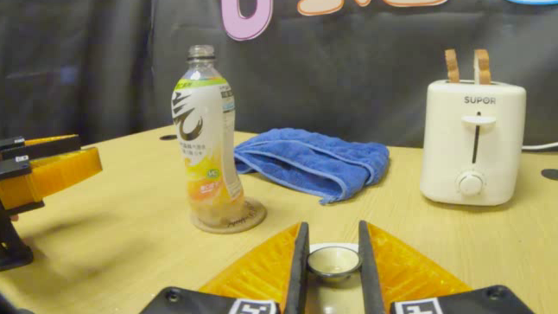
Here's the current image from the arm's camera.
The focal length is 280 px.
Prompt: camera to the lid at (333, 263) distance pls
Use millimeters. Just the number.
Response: 128

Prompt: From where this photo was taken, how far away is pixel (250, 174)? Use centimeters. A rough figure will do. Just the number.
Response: 52

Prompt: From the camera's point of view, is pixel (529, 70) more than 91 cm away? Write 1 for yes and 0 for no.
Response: 0

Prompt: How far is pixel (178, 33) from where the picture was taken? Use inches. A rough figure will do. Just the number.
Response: 39

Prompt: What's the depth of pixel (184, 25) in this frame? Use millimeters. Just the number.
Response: 957

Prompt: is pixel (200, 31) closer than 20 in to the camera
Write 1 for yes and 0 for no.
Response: 0

